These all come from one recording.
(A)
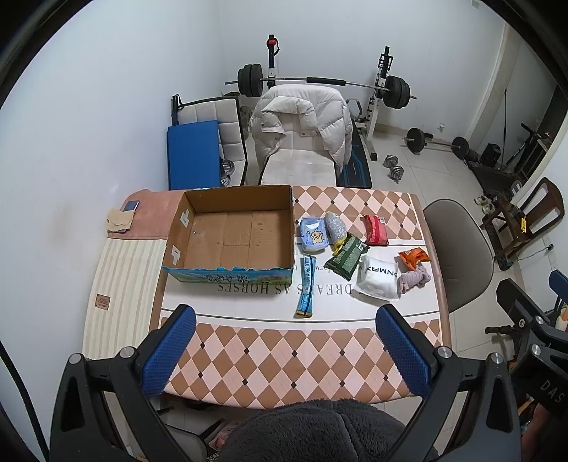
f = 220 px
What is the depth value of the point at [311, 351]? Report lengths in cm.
47.9 centimetres

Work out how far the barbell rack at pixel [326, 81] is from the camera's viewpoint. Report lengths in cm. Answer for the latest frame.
144.4 centimetres

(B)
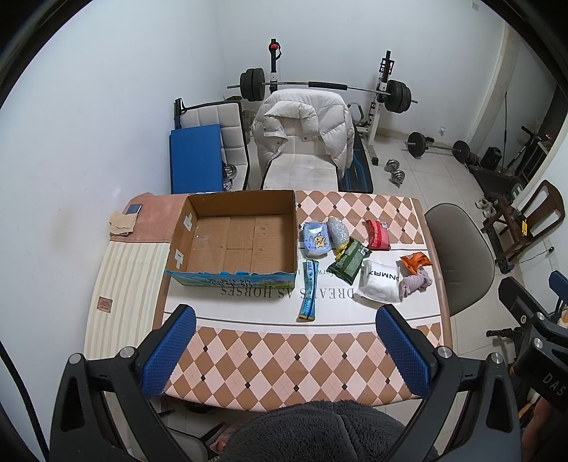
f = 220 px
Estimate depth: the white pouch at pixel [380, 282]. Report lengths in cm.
52.2 centimetres

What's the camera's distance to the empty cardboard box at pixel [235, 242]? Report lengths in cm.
63.6 centimetres

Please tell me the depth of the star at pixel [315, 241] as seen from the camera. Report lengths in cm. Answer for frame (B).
62.2 centimetres

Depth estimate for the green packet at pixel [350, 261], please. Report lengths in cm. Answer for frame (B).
58.6 centimetres

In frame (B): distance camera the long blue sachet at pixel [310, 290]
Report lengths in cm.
54.9 centimetres

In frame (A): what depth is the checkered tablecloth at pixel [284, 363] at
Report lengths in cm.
46.4 centimetres

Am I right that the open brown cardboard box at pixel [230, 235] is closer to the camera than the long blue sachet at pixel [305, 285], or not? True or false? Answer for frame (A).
false

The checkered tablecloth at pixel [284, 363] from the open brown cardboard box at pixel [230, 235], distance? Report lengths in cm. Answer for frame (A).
39.4 centimetres

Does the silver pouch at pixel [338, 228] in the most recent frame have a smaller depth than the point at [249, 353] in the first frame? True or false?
false

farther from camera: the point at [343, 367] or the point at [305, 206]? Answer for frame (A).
the point at [305, 206]

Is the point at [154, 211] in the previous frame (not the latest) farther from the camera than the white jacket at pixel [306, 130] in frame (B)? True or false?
false

